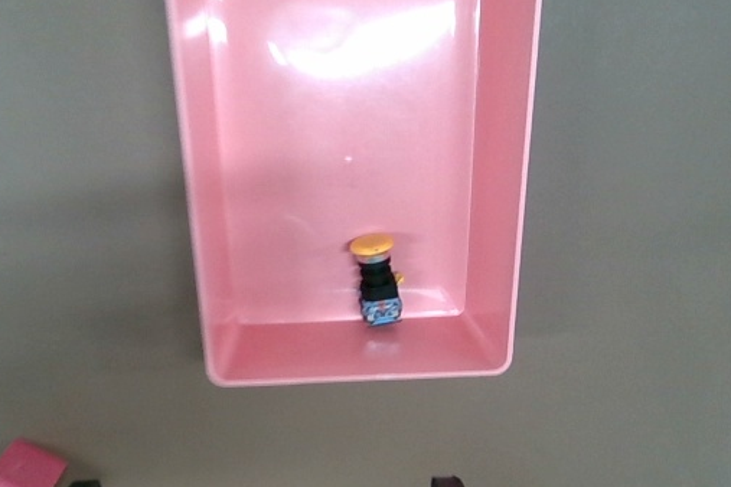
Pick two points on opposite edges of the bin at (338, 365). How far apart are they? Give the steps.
Actual span: about 24.5 cm
Edges: (183, 161), (528, 161)
Apparent span = 528 - 183 = 345 px
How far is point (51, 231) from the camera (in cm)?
50.7
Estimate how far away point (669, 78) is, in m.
0.464
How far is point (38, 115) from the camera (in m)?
0.474
